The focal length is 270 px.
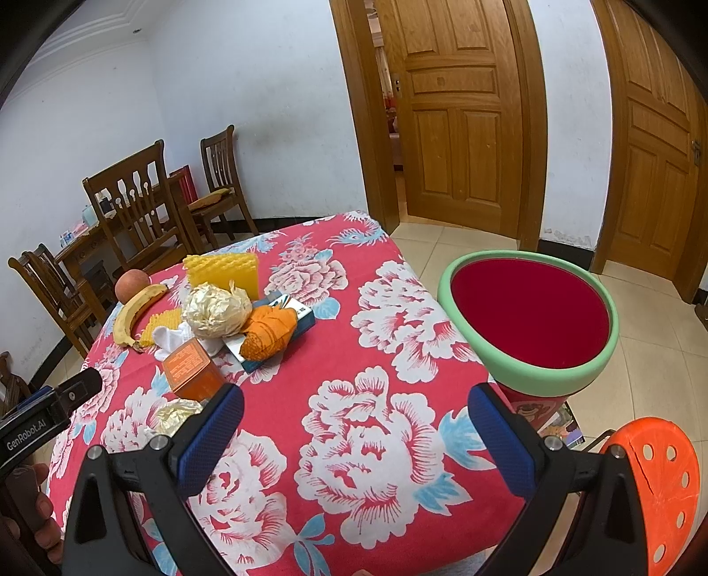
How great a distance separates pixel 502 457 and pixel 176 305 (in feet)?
1.475

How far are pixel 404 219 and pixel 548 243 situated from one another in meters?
0.984

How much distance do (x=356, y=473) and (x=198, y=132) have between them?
8.113 ft

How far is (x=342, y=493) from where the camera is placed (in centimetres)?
14.9

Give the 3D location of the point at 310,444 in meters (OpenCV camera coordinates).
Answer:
(-0.033, 0.100, 0.180)

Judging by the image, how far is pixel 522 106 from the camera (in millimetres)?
889

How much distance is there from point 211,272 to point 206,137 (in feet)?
7.114

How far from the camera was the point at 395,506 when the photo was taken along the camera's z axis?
0.137m

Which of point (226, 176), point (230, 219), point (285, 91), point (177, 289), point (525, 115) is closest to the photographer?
point (177, 289)

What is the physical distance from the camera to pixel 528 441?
0.063 metres

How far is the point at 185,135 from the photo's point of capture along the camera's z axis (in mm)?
1661

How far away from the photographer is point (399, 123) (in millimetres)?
1421

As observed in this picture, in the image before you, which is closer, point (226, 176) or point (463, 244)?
point (463, 244)

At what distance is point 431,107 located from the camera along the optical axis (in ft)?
4.046

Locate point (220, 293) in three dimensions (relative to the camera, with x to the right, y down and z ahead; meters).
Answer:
(-0.127, -0.014, 0.235)

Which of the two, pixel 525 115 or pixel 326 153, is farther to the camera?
pixel 326 153

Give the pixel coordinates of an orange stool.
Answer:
(659, 483)

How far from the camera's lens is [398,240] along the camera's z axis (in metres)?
1.569
